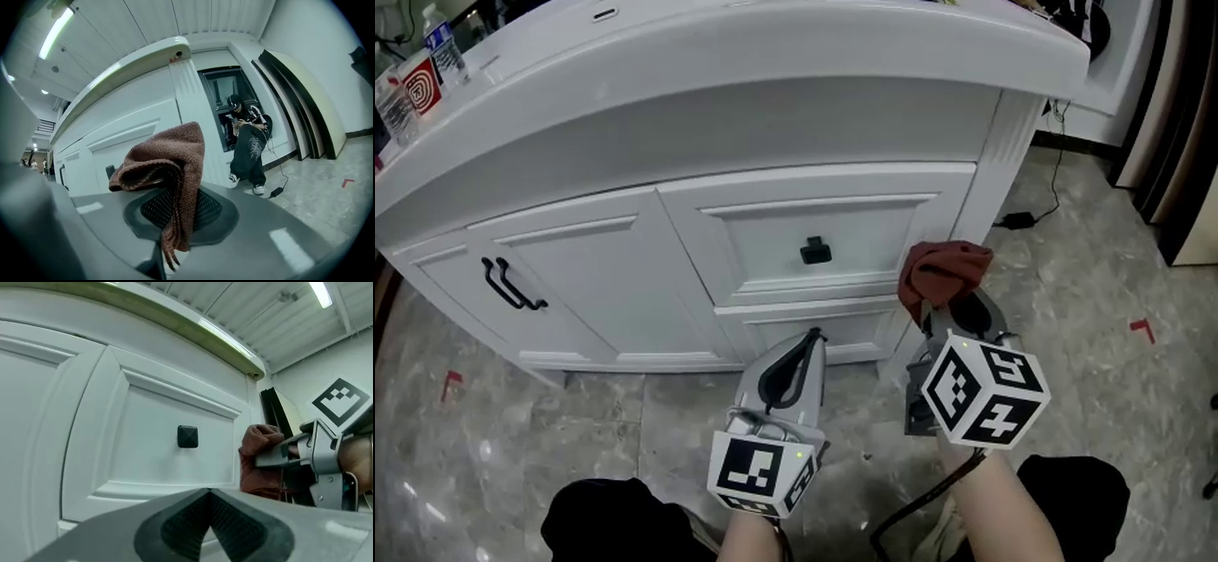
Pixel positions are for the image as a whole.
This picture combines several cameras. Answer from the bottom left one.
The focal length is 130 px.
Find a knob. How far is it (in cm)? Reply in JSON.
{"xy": [186, 434], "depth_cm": 17.4}
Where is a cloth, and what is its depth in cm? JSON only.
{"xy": [254, 479], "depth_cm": 19.1}
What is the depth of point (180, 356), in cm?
21.9
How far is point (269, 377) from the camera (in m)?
2.707
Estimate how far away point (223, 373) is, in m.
0.278
